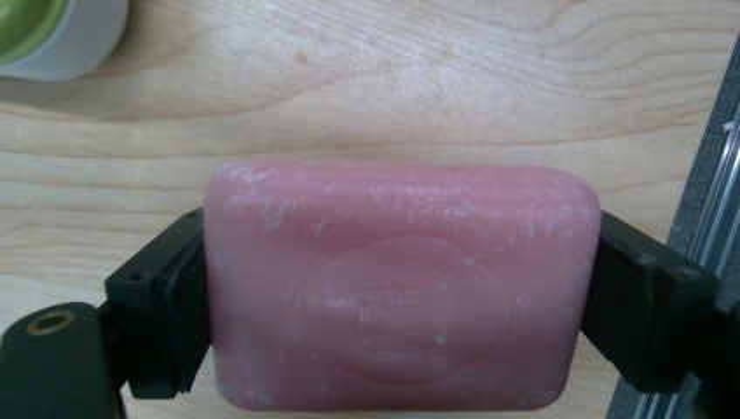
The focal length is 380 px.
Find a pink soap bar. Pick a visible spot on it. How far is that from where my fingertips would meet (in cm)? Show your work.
Where the fingertips would meet: pixel (399, 231), depth ≈ 11.2 cm
Pink soap bar: pixel (398, 271), depth ≈ 6.6 cm
Ahead = object depth − fingertip depth = 6.6 − 11.2 = -4.6 cm
Right of the fingertips ≈ -0.4 cm
Down from the fingertips ≈ 0.4 cm
Straight-line distance = √(ahead² + right² + down²) = √((-4.6)² + (-0.4)² + 0.4²) = 4.6 cm
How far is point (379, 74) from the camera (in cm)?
10.8
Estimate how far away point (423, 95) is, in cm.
10.9
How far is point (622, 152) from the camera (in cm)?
11.2
